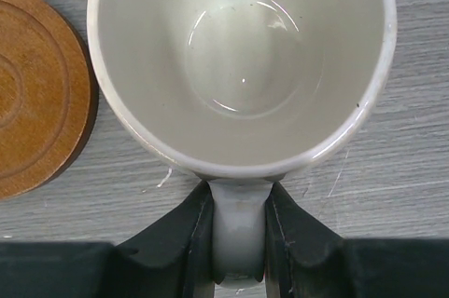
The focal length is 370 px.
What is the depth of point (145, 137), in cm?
10.0
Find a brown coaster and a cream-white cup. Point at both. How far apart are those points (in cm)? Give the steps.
Brown coaster: pixel (24, 94), depth ~ 18.0 cm
Cream-white cup: pixel (243, 28), depth ~ 16.2 cm
Offset in the image plane ~ 11.2 cm
Depth offset = 18.0 - 16.2 = 1.8 cm
Straight-line distance = sqrt(offset in the image plane**2 + depth offset**2) = sqrt(11.2**2 + 1.8**2) = 11.3 cm
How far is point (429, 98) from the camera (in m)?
0.196
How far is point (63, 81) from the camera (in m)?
0.180
